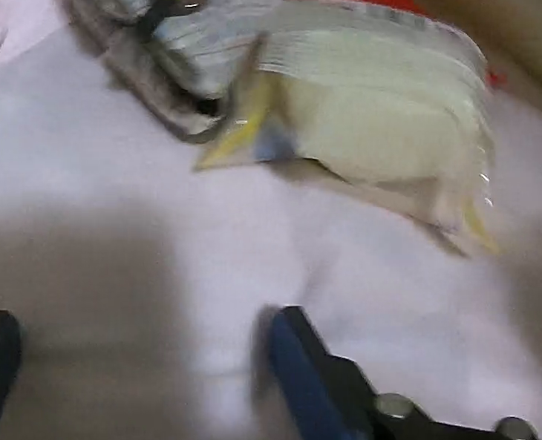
Tell me how far into the scene the grey pouch located at (190, 19) sits, measured from the camera. I need it in centimeters. Number only.
Answer: 13.7
Pick the farther one: the surface at (146, 388) or the surface at (175, 145).
Answer: surface at (175, 145)
The surface at (13, 196) closer than the surface at (152, 407)?
Answer: nope
Depth reading at the surface at (235, 381), in centimeters? Number only.
Answer: 10.4
What's the depth to the surface at (31, 347), in centimeters? Number only.
Answer: 9.9
